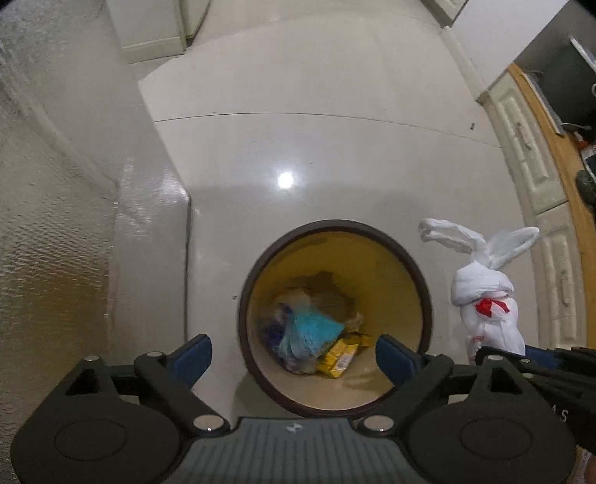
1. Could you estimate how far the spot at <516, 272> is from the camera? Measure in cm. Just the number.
68.8
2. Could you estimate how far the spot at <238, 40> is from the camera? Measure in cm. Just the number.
78.0
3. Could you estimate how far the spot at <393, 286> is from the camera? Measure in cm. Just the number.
40.6
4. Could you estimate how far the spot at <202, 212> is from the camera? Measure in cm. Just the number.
60.7
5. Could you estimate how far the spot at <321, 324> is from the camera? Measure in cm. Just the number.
48.9
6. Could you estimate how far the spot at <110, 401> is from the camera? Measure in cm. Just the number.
5.6
